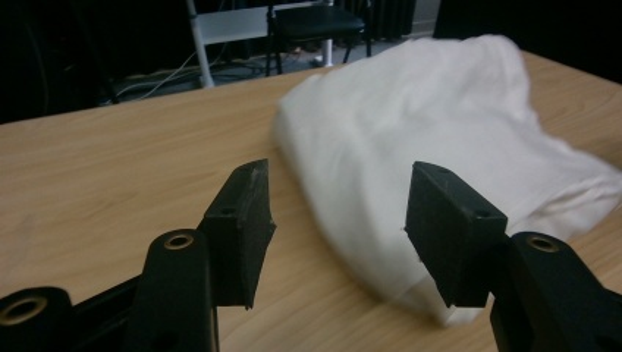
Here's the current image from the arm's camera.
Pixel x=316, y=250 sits 9.3 in from the camera.
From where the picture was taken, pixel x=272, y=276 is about 8.6 in away.
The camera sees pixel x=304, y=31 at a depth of 51.4 in.
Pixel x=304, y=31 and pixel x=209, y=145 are 44.0 in apart.
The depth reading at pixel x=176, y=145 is 13.5 in.
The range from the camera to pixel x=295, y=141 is 10.3 in.
